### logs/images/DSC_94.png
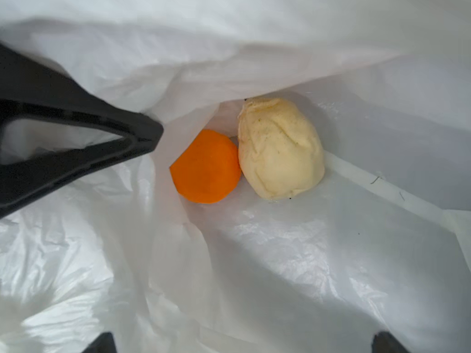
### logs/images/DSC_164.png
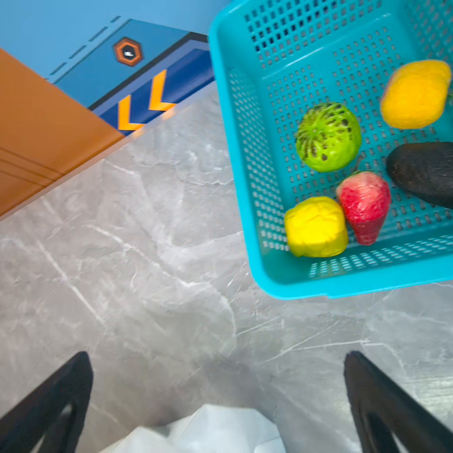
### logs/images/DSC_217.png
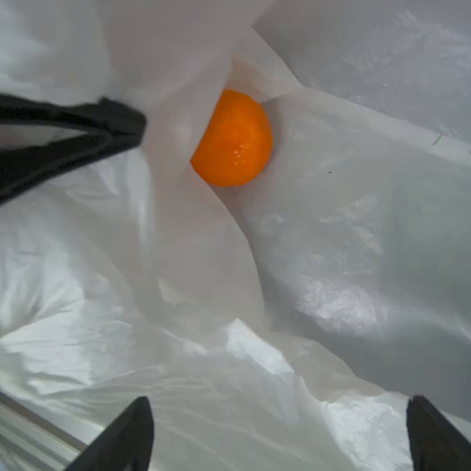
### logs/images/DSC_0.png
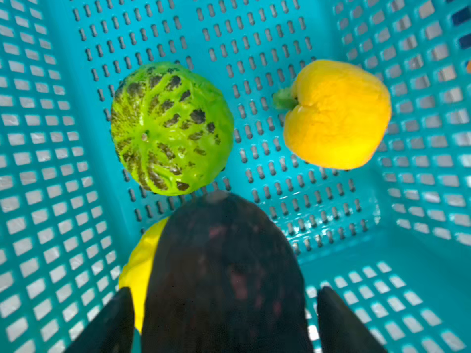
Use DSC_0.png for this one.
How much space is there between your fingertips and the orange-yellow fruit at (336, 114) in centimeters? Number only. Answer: 9.2
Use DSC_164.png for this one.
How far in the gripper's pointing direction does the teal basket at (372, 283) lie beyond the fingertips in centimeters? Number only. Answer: 9.4
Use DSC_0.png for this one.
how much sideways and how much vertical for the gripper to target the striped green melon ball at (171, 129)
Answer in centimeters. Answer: 2.6 to the left / 3.5 up
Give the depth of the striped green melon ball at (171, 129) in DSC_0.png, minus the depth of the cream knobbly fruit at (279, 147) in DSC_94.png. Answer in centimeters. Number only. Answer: -9.4
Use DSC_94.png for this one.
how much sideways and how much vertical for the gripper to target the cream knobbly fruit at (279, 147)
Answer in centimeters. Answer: 2.8 to the right / 0.0 up
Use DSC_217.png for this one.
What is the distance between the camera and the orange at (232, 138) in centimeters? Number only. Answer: 21.0
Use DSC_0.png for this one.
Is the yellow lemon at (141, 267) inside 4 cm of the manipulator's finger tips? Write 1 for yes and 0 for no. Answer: 0
